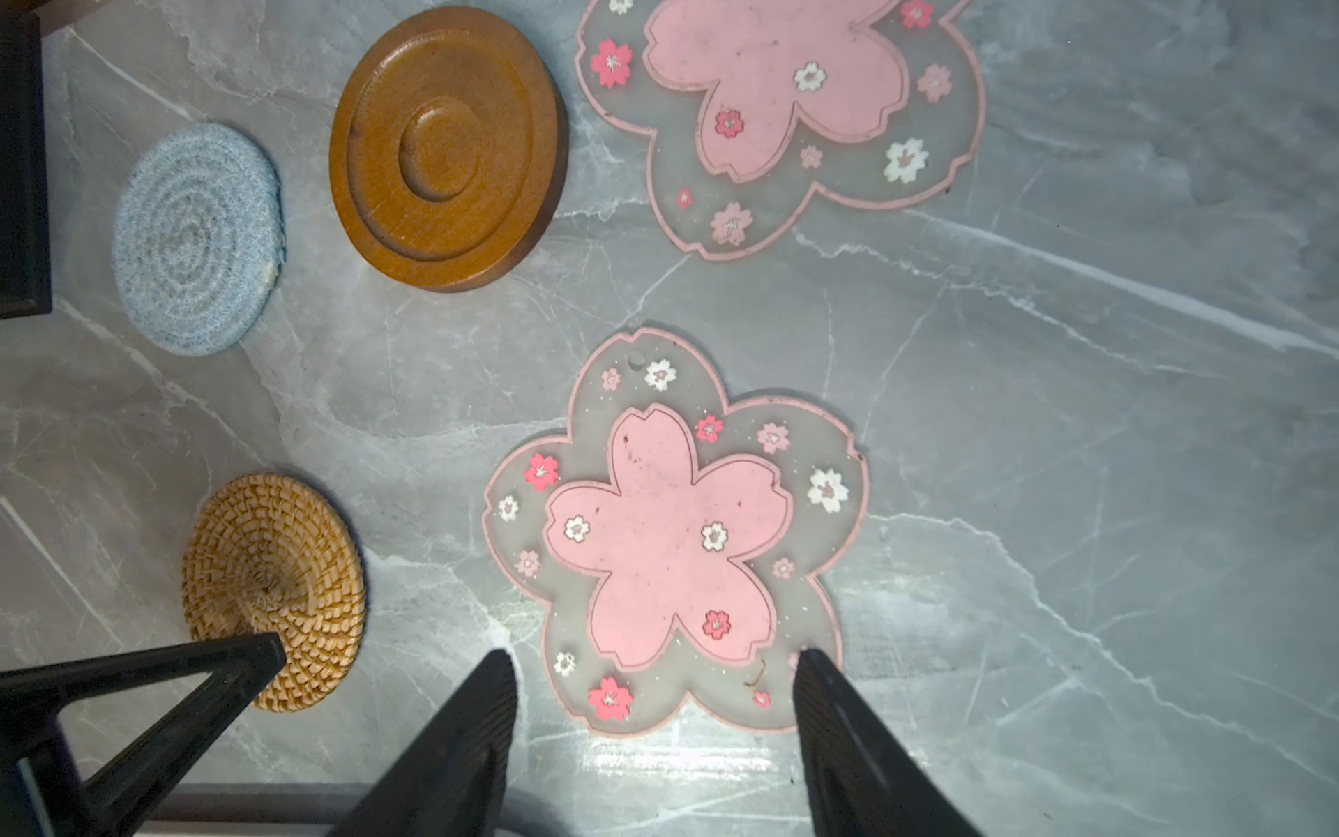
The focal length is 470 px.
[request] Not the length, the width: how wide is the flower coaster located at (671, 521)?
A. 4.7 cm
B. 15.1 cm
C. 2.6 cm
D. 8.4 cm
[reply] B
